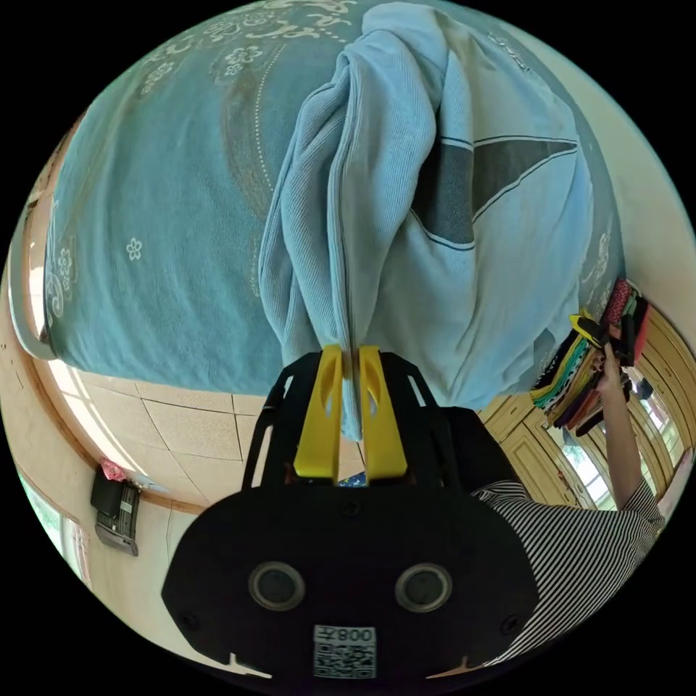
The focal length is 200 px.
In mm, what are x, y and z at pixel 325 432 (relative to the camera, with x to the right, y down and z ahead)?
(-10, 29, 73)

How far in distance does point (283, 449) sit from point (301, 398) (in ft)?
0.081

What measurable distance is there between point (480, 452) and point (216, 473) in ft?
6.353

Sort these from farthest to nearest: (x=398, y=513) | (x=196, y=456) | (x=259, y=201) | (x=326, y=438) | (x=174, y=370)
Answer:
(x=196, y=456), (x=174, y=370), (x=259, y=201), (x=326, y=438), (x=398, y=513)

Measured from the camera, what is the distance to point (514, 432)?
132.0 centimetres

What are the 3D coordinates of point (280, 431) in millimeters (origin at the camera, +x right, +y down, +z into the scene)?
(-27, 30, 72)

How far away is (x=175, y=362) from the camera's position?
0.579ft

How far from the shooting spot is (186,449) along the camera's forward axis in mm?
1060

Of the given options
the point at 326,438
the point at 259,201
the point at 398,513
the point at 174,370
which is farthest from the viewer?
the point at 174,370

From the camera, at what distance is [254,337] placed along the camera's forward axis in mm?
186

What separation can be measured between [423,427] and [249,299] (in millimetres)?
168

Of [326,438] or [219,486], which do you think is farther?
[219,486]

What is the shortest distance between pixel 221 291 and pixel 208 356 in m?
0.077

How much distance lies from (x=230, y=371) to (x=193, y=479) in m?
2.241

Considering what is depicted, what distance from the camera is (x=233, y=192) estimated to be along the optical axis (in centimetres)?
11.0

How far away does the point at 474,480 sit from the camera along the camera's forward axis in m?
0.328

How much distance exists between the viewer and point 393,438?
0.071 metres

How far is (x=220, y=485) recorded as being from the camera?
61.77 inches

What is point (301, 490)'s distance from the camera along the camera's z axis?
0.051m

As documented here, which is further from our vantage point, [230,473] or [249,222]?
[230,473]

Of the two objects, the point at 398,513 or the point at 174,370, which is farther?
the point at 174,370

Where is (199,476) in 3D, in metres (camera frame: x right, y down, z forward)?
(-1.435, 1.144, 1.380)
